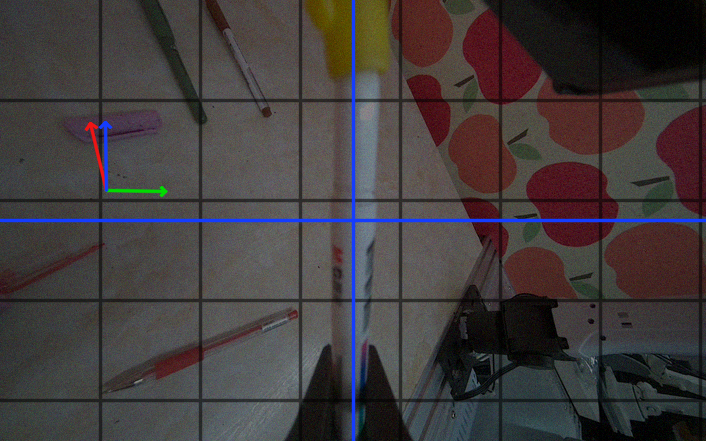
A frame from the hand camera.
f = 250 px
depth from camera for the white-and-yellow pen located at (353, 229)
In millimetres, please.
53 millimeters
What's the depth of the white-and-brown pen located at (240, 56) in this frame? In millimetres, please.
288 millimeters
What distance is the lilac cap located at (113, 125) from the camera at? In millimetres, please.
190 millimeters
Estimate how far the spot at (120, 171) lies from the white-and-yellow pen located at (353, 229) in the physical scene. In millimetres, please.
230 millimeters
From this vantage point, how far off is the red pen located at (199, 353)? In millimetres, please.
186 millimeters
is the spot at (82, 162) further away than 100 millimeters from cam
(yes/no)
yes
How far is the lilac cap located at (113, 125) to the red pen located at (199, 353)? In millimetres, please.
176 millimeters
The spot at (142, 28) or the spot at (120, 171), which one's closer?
the spot at (120, 171)
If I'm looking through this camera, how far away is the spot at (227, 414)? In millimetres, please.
194 millimeters
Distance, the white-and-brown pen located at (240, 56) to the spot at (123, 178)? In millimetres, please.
180 millimeters
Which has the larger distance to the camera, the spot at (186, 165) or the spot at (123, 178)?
the spot at (186, 165)
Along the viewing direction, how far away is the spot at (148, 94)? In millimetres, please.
222 millimeters
